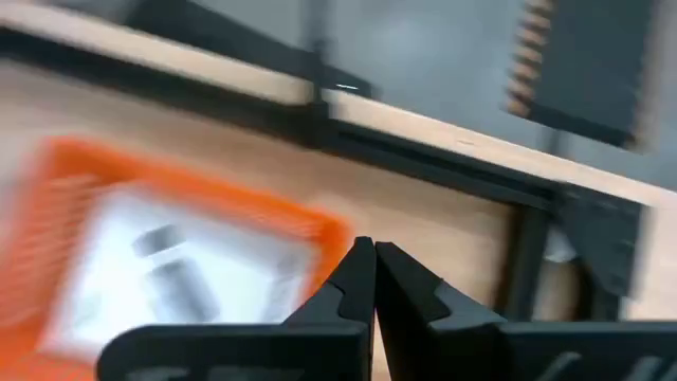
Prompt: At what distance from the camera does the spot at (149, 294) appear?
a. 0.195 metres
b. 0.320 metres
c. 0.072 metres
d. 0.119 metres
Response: a

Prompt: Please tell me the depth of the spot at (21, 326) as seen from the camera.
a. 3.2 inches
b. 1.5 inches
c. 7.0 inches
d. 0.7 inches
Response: c

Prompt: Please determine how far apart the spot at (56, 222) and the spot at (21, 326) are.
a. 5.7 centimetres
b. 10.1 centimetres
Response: a

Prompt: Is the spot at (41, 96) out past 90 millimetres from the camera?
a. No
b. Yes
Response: b

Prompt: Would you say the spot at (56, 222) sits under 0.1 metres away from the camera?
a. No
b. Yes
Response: a

